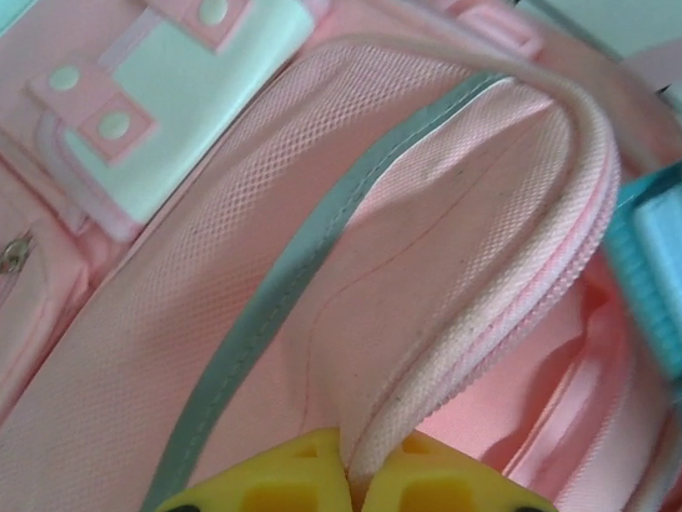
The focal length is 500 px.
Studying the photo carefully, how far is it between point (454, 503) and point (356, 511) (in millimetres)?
16

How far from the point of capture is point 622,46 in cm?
28.5

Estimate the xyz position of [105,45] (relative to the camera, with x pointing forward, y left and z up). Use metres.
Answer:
(0.204, 0.095, 0.085)

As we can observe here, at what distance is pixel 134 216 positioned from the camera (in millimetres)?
176

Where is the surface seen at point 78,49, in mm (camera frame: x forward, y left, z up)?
(205, 108, 84)

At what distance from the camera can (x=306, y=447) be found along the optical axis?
0.081 m

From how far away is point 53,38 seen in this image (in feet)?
0.689

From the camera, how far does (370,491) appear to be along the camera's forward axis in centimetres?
6.6

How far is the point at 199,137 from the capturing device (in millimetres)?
180

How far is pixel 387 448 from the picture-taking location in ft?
0.247

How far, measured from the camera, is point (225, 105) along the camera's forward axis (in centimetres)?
18.1

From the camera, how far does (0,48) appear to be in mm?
215

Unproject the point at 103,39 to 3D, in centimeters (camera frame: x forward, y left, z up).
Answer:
(20.5, 9.7, 8.8)
